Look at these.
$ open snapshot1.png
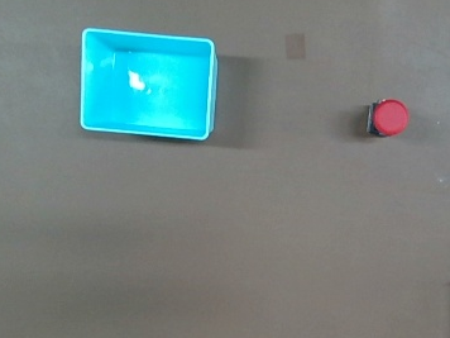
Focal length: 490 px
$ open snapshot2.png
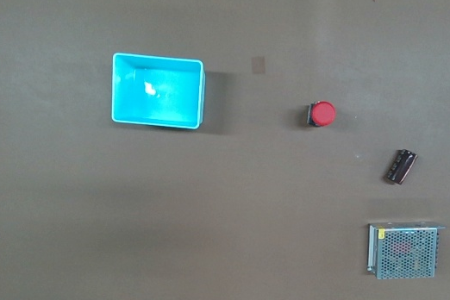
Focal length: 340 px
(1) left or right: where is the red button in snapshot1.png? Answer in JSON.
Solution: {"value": "right"}
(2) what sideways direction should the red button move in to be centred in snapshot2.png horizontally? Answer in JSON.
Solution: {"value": "left"}
